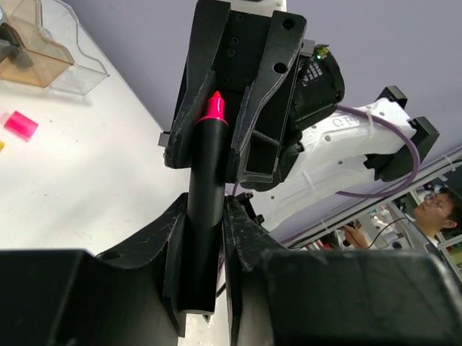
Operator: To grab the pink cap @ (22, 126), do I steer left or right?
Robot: left
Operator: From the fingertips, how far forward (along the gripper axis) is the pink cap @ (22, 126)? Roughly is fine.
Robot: roughly 0.20 m
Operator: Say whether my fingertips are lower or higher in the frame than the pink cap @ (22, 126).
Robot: lower
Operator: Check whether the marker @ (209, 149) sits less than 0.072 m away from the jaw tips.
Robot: yep
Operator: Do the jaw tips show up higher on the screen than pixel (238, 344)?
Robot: yep
